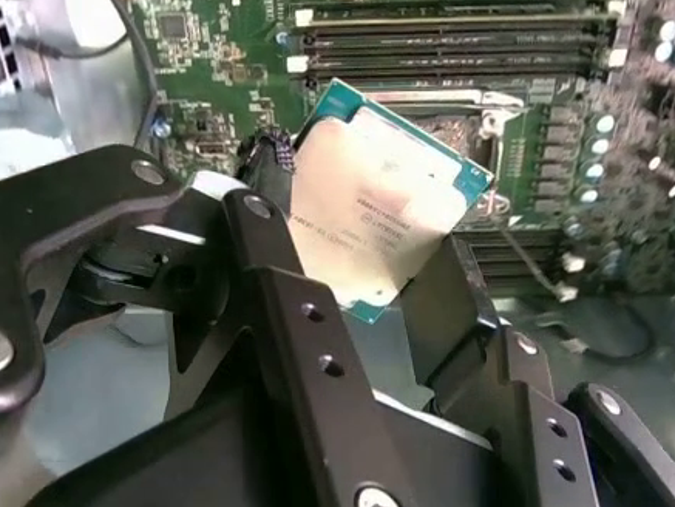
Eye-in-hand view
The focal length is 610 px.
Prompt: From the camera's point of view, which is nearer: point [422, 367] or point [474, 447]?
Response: The nearer one is point [474, 447].

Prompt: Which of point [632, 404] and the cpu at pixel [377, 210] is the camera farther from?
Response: Probably point [632, 404].

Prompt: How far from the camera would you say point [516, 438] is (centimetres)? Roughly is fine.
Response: 9 centimetres, roughly.

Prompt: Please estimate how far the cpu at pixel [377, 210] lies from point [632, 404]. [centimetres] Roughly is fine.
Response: approx 22 centimetres

